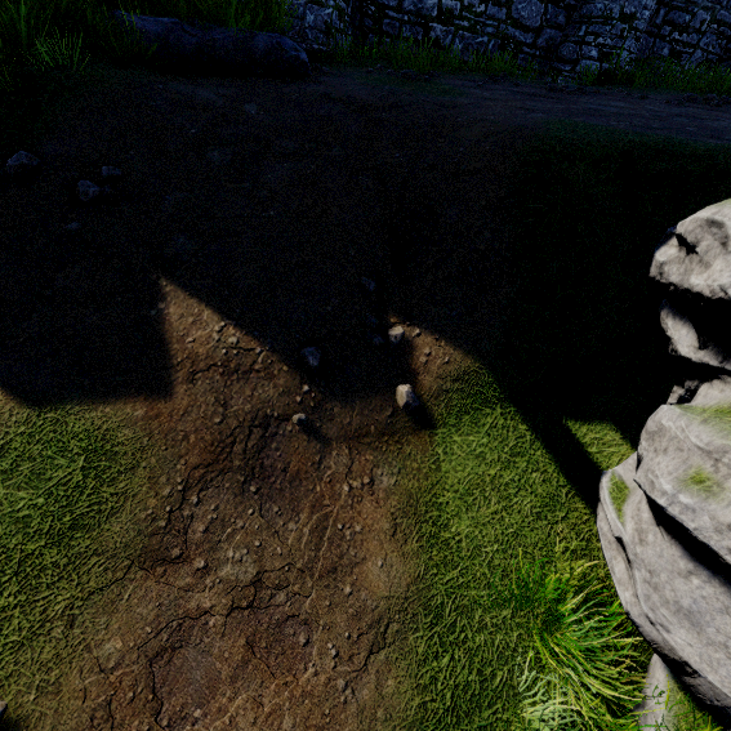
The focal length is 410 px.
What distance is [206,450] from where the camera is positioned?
177 inches

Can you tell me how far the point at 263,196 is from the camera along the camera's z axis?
19.4ft

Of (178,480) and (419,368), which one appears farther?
(419,368)

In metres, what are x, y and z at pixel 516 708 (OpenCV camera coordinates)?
(1.49, 3.38, 4.16)

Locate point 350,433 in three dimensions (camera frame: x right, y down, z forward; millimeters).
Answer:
(-190, 840, 5162)

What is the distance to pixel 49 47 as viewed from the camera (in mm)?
5727

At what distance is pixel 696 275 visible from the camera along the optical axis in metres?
3.26

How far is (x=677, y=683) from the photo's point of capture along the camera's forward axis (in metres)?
3.82

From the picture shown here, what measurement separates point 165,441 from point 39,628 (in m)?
1.72

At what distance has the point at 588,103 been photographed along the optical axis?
8.34m

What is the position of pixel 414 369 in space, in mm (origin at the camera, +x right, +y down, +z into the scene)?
(660, 44, 5539)

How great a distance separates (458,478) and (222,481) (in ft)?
9.14

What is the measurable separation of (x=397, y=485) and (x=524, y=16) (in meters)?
15.9

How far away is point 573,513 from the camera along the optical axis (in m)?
5.03

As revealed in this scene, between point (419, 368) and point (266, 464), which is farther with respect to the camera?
point (419, 368)

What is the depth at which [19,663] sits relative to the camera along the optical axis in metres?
3.36

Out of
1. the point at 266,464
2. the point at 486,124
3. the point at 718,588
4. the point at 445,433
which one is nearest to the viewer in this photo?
the point at 718,588

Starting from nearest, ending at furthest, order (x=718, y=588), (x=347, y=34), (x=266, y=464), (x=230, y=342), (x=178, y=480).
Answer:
1. (x=718, y=588)
2. (x=178, y=480)
3. (x=266, y=464)
4. (x=230, y=342)
5. (x=347, y=34)

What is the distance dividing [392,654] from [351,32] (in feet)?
49.9

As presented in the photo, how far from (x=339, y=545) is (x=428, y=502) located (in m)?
1.20

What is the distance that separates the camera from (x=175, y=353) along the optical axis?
477 centimetres

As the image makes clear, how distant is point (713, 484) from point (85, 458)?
5275mm
